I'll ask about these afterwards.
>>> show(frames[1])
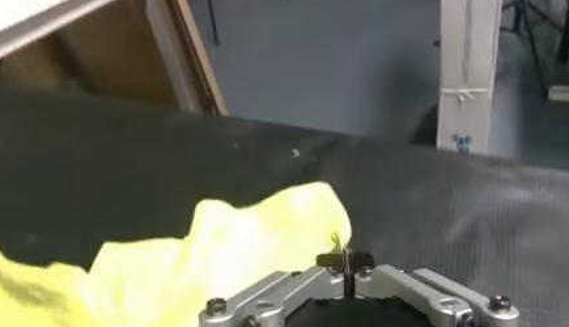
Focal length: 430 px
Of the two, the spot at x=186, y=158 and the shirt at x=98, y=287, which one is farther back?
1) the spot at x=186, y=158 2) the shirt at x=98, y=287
1
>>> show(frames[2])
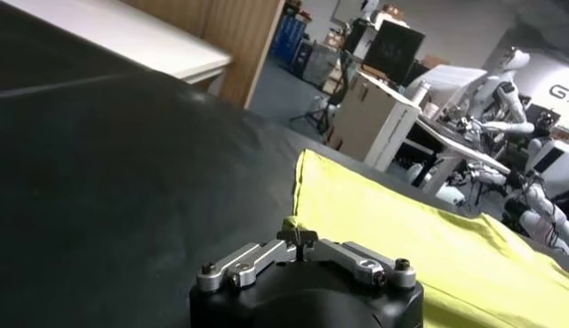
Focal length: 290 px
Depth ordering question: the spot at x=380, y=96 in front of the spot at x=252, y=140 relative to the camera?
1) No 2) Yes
1
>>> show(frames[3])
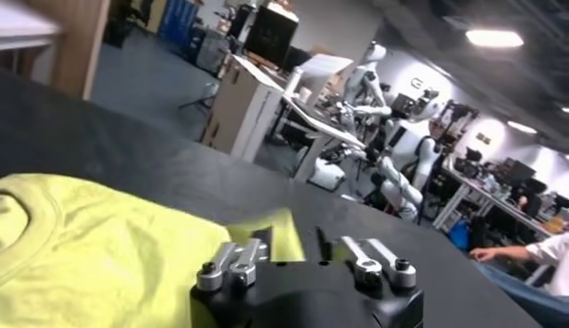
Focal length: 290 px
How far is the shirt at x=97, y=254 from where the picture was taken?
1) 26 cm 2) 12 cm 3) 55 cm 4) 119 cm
1
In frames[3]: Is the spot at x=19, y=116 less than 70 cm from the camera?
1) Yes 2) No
1
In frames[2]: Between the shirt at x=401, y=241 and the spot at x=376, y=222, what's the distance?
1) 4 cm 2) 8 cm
1
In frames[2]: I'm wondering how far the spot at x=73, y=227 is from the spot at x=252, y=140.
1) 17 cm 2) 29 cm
2
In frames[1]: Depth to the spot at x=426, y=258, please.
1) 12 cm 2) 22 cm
2
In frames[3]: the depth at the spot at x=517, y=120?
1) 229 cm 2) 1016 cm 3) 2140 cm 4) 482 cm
4
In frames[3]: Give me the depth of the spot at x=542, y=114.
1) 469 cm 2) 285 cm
1
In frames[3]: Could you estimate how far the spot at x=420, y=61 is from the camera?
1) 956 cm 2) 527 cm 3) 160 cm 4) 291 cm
2
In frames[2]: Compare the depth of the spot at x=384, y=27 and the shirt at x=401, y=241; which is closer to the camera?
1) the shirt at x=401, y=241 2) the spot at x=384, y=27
1
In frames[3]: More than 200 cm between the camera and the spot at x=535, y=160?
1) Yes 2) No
1
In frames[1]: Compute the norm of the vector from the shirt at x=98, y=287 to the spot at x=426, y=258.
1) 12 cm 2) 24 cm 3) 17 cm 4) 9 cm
3
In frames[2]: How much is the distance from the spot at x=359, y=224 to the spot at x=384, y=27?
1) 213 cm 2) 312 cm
1
